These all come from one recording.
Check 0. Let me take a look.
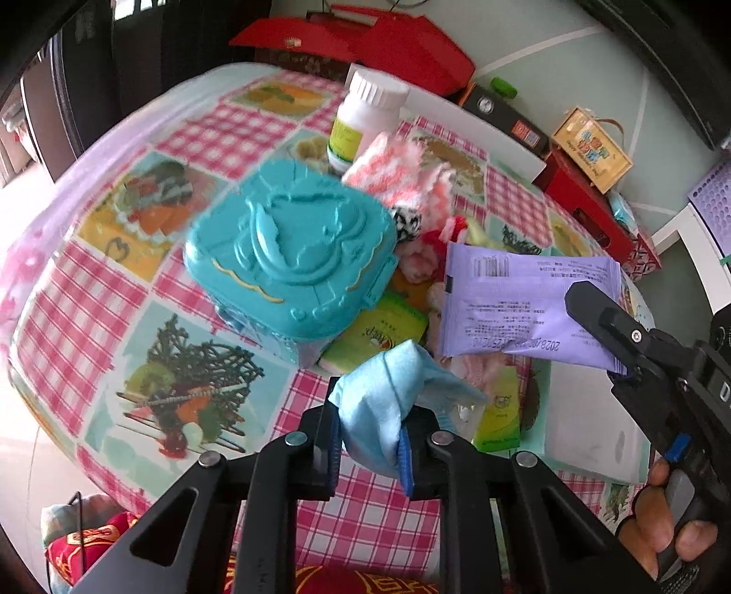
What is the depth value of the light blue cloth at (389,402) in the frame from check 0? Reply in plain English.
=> Its depth is about 9.2 cm.
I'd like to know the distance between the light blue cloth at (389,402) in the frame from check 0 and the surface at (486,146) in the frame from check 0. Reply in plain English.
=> Around 50.8 cm.
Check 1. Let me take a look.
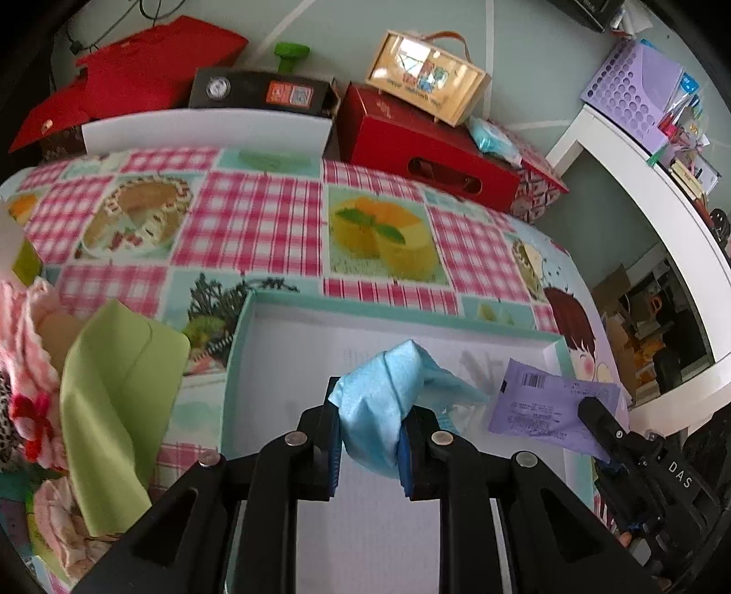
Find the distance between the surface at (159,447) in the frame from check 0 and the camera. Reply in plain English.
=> Approximately 12.0 cm.
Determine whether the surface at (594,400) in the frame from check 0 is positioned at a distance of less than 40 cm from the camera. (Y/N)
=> Y
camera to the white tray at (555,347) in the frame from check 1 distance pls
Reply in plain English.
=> I'd say 24.5 cm.
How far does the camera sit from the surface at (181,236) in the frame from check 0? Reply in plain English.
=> 17.7 cm.
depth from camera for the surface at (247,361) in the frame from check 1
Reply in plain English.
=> Depth: 16.1 cm.
